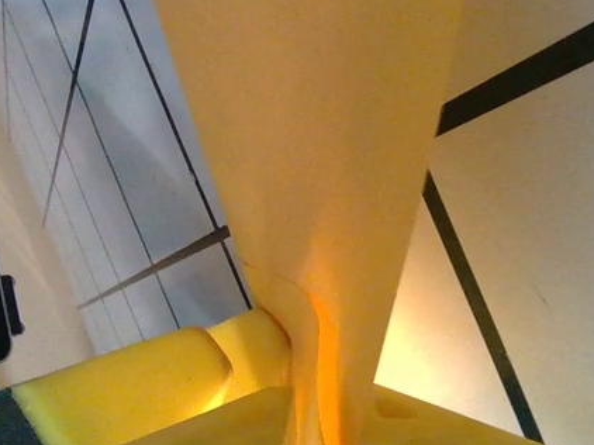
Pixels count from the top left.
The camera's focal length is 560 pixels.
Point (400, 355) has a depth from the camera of 11.7 centimeters.
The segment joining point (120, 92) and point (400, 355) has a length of 15.4 centimeters.
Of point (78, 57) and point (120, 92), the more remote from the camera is point (78, 57).
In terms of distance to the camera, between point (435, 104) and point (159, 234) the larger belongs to point (159, 234).
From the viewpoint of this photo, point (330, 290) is 11.8 centimeters away.
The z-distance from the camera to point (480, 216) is 8.5 centimeters.
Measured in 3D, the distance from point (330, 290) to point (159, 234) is 13.8 centimeters.
